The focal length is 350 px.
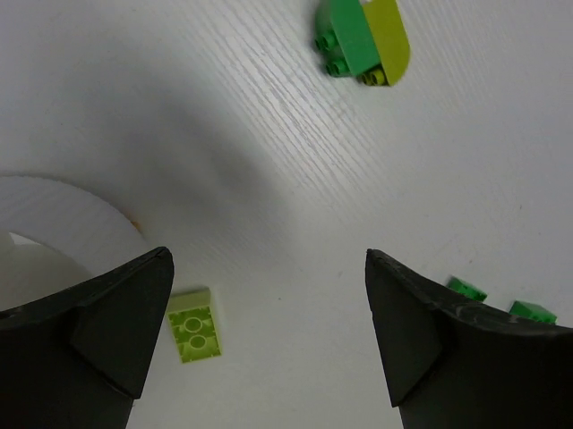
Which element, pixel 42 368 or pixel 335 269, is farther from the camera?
pixel 335 269

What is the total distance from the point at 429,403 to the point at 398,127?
0.21 m

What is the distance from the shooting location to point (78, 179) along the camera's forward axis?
0.746ft

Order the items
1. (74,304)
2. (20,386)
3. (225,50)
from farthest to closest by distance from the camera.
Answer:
1. (225,50)
2. (74,304)
3. (20,386)

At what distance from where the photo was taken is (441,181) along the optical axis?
272mm

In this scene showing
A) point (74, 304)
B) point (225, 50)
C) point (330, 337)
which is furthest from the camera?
point (330, 337)

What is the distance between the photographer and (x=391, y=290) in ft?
0.37

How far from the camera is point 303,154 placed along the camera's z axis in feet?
0.81

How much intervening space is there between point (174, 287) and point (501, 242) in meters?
0.28

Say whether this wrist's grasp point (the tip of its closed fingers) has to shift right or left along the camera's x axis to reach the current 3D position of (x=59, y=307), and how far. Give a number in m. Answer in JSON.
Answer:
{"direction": "left", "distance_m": 0.048}

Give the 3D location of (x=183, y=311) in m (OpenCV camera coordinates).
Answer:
(-0.068, 0.066, 0.247)

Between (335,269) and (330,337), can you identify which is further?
(330,337)

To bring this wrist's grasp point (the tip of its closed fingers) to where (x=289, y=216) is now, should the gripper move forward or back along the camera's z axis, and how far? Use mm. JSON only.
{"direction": "forward", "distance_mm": 112}

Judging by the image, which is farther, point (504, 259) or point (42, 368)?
point (504, 259)

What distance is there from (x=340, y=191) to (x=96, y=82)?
0.18 meters

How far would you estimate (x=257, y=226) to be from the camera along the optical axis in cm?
25.9

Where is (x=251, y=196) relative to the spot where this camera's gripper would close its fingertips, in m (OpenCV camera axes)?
(-0.015, -0.032, 0.101)

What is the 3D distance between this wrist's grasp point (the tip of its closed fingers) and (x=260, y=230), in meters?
0.11

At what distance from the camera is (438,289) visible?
0.10m

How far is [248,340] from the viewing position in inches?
11.51

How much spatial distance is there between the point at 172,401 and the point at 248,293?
0.12 metres

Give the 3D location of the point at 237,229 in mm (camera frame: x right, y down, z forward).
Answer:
(-31, 8, 257)

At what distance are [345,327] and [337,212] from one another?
0.11m

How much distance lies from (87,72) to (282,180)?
0.14 metres

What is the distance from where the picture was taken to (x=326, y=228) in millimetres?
269

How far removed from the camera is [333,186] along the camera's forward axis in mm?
259

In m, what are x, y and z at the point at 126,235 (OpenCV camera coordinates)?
(-0.101, 0.012, 0.231)
